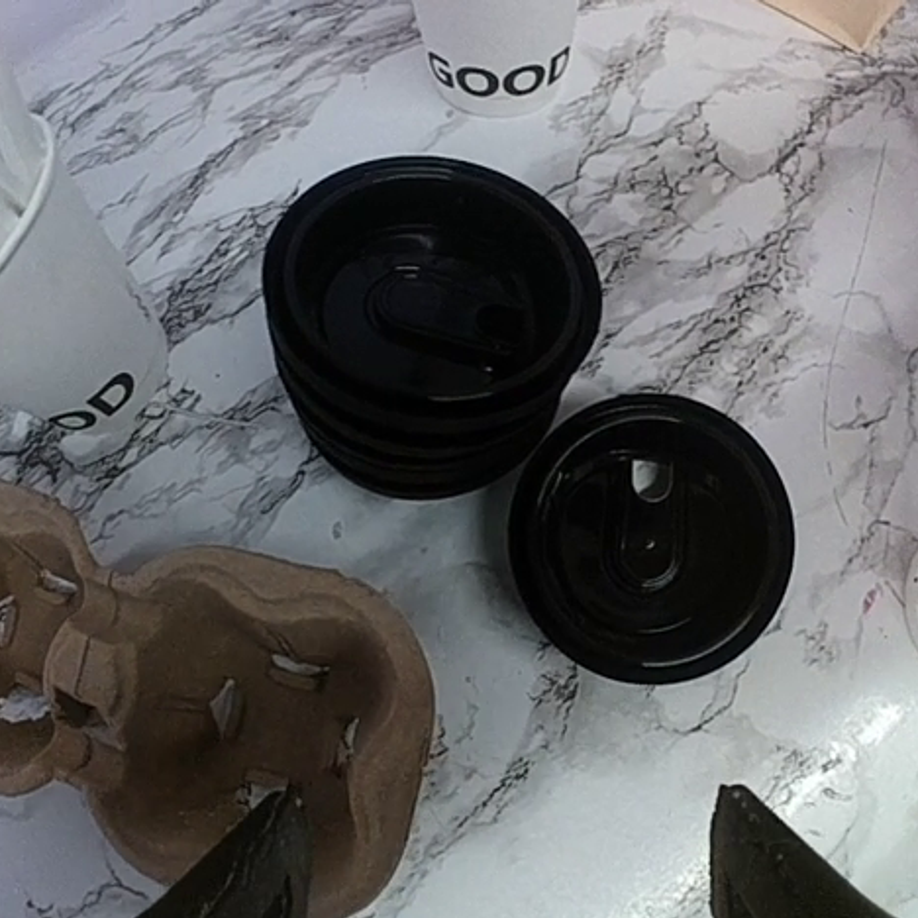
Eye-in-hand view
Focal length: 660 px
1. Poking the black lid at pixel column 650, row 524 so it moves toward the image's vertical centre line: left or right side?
right
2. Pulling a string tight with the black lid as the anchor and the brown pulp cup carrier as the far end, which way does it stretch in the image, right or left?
left
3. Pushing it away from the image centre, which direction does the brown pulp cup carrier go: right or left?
left
